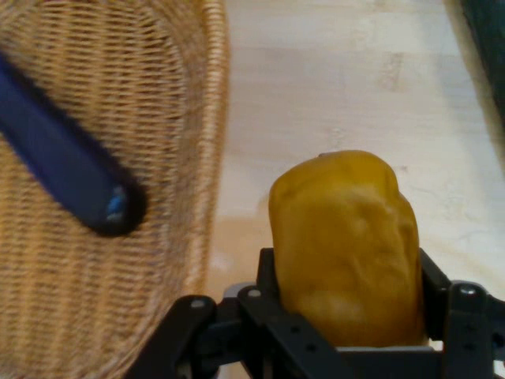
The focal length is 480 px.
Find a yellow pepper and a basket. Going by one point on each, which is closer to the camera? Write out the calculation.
Yellow pepper: pixel (347, 245), depth ≈ 14.6 cm
Basket: pixel (103, 300), depth ≈ 31.6 cm
Compare the depths: 14.6 < 31.6
Closer to the camera: yellow pepper
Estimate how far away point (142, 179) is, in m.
0.321
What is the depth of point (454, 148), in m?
0.292
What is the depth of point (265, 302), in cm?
13.1
